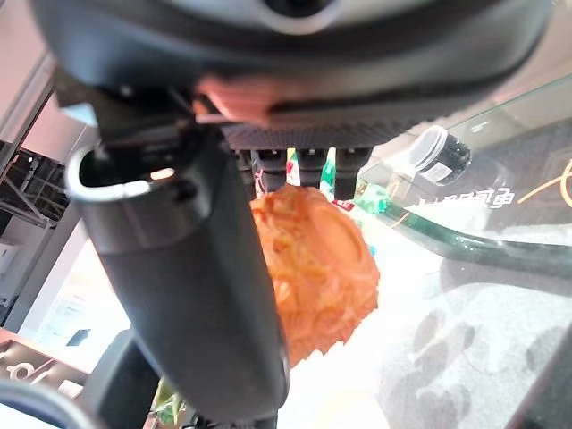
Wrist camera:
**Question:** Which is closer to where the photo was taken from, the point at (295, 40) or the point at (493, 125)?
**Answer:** The point at (295, 40).

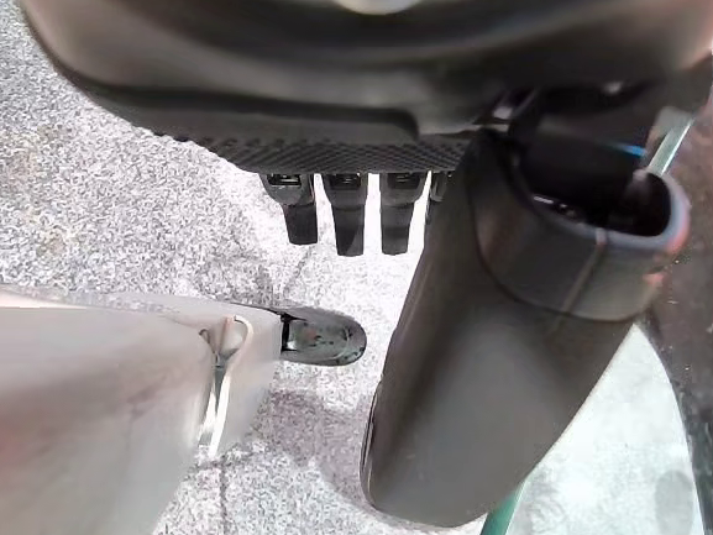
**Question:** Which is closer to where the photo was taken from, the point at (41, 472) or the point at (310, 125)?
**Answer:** The point at (310, 125).

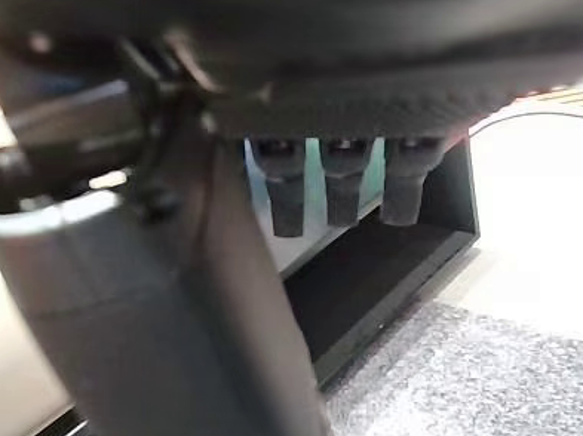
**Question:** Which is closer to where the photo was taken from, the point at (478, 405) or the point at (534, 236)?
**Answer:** The point at (478, 405).

